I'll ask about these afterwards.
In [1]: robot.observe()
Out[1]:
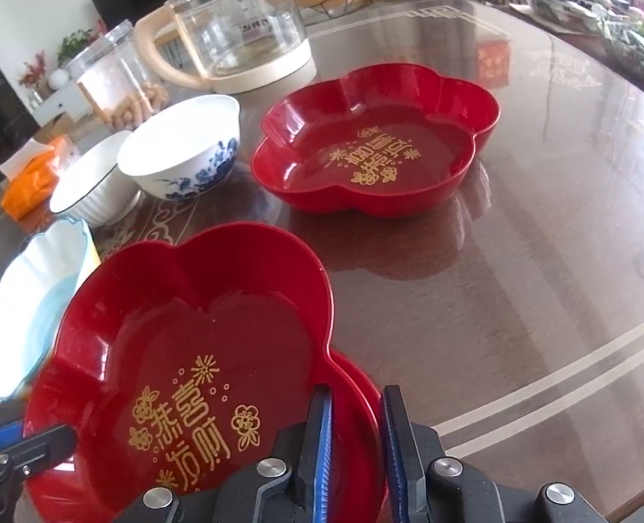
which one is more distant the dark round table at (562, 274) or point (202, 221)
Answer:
Point (202, 221) is deeper.
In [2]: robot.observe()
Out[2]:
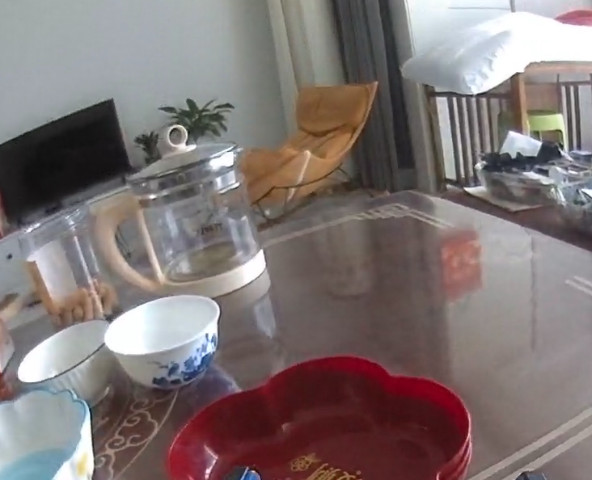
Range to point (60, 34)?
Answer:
106.3 inches, roughly.
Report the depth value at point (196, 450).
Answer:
That's 11.6 inches.
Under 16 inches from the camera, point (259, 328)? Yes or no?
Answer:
no
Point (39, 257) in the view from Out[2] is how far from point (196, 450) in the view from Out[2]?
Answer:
My estimate is 17.7 inches.
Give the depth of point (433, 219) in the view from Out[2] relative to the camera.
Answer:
29.0 inches, roughly.
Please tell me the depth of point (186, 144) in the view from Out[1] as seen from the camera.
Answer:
The depth is 12.9 inches.
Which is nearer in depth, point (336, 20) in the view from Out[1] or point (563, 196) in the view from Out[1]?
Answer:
Point (563, 196) in the view from Out[1] is in front.
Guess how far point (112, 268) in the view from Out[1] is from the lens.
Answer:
About 6.9 inches.
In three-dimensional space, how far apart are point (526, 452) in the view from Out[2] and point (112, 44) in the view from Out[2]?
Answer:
125.2 inches
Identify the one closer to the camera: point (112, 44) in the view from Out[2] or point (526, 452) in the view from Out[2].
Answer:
The closer one is point (526, 452) in the view from Out[2].
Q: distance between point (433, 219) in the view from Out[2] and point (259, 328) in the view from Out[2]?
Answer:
They're about 13.7 inches apart.
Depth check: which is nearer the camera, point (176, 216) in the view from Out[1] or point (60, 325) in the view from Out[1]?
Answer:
Point (60, 325) in the view from Out[1], it seems.
